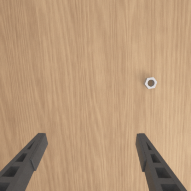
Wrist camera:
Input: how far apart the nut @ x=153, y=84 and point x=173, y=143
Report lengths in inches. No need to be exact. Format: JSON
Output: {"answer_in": 7}
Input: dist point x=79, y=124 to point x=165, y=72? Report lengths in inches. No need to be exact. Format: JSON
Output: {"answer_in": 10}
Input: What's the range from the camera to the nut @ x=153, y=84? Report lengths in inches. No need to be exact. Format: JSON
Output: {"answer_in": 14}
